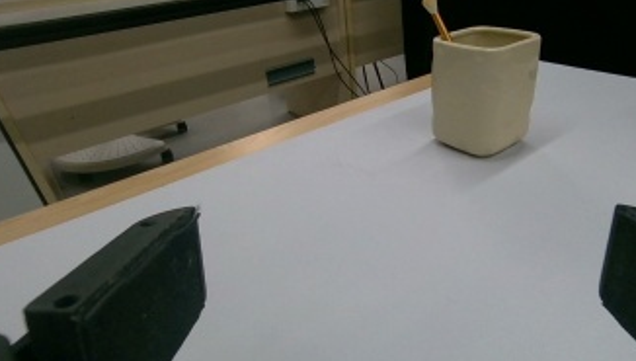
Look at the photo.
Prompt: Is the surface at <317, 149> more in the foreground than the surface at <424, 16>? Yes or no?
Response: yes

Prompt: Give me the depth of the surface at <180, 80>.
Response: 1451 millimeters

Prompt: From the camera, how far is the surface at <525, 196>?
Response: 344 millimeters

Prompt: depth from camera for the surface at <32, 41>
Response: 973 millimeters

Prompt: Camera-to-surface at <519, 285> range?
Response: 260 millimeters

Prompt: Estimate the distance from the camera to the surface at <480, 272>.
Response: 275 millimeters

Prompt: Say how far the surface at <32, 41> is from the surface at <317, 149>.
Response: 830 millimeters

